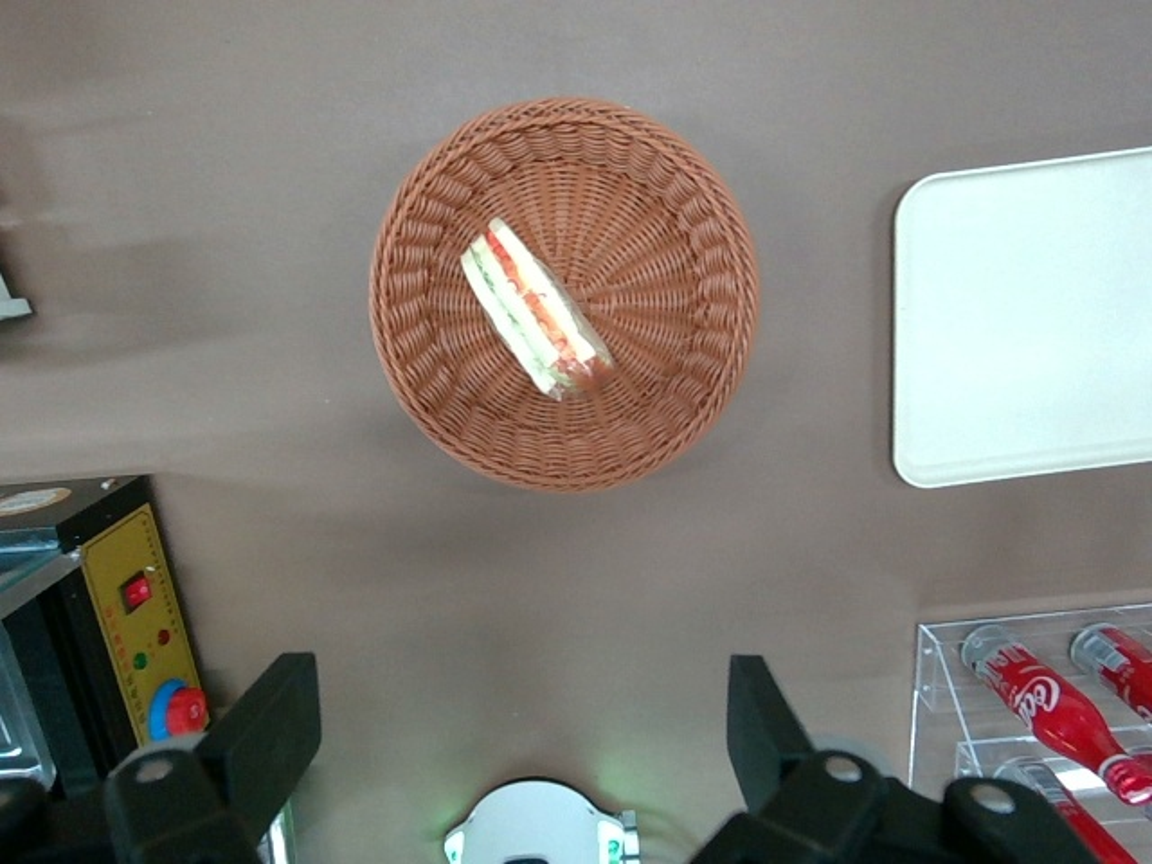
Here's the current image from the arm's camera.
Which way does the beige tray @ (1026,324) travel if it's shoved outward, away from the photo's middle, left or right? Answer in JSON.
Answer: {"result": "right"}
Which way, left or right, should you tell someone standing behind the camera and facing the same way to turn so the beige tray @ (1026,324) is straight ahead? Answer in JSON.
Answer: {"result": "right"}
